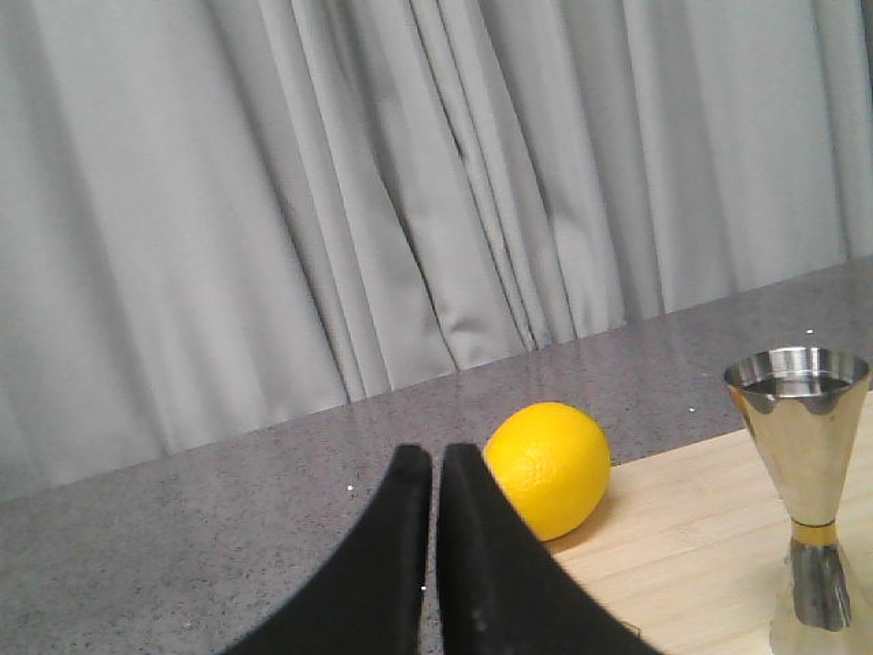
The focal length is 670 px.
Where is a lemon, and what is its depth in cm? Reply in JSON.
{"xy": [547, 456], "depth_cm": 35.3}
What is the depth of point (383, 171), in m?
0.719
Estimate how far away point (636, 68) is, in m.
0.725
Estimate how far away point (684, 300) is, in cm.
78.8
